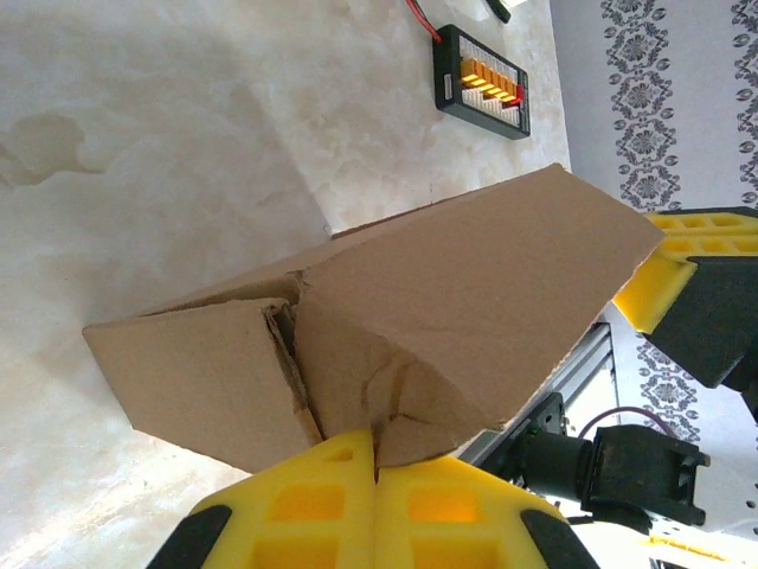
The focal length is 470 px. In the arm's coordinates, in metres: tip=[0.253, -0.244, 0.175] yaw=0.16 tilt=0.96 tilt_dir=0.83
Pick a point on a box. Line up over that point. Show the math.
Box: at (417, 328)
Spot straight below the gripper: (246, 423)
Error right in the picture ≈ 0.000 m
Error up in the picture ≈ 0.026 m
Picture right, in the arm's axes = (cos(yaw), sin(yaw)) = (cos(0.16), sin(0.16)) = (0.987, 0.159)
Picture up, in the arm's axes = (-sin(yaw), cos(yaw)) = (-0.159, 0.987)
Move = error right · picture right + error up · picture up = 0.000 · (0.987, 0.159) + 0.026 · (-0.159, 0.987) = (-0.004, 0.026) m
Target = tip + move = (0.253, -0.244) + (-0.004, 0.026) = (0.249, -0.218) m
Length of the move = √((-0.004)² + 0.026²) = 0.026 m
Lined up to begin with (within 0.02 m)? 0.026 ≥ 0.02, so no
